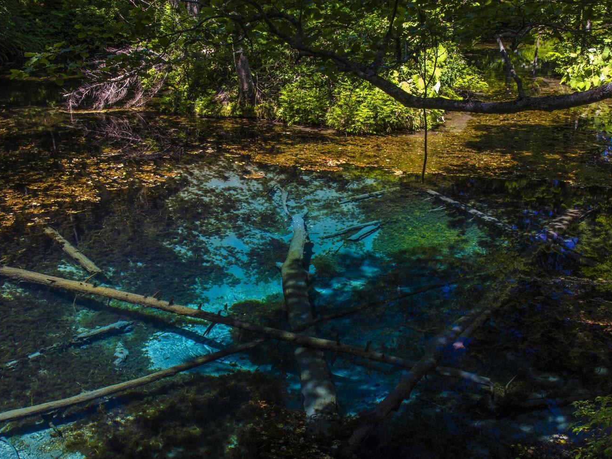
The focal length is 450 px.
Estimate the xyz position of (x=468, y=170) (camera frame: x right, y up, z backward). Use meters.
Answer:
(3.04, 1.10, -8.45)

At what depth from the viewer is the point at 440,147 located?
980 cm

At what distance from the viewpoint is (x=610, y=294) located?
473cm

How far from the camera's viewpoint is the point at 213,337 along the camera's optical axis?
4583 millimetres

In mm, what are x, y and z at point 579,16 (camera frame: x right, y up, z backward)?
(2513, 1957, -4171)

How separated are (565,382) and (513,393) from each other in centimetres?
46

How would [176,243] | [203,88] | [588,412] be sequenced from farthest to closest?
[203,88], [176,243], [588,412]

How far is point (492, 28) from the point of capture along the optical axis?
3.27 metres

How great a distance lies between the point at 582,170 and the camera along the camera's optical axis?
8.04 m

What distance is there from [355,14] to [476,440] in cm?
400

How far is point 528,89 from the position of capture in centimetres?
1381

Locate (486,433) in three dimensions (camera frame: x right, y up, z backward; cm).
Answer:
(132, -149, -330)

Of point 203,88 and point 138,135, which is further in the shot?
point 203,88

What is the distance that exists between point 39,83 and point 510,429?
2022 centimetres

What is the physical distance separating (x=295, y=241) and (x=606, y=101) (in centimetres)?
1184

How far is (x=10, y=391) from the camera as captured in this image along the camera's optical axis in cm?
386

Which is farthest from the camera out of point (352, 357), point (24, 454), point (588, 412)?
point (352, 357)

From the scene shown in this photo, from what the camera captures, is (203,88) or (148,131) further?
(203,88)

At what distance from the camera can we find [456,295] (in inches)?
193

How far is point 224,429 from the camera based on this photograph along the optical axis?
3.46m

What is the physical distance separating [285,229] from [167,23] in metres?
6.70

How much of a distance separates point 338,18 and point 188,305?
3.22 meters

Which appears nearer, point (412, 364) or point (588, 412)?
point (588, 412)
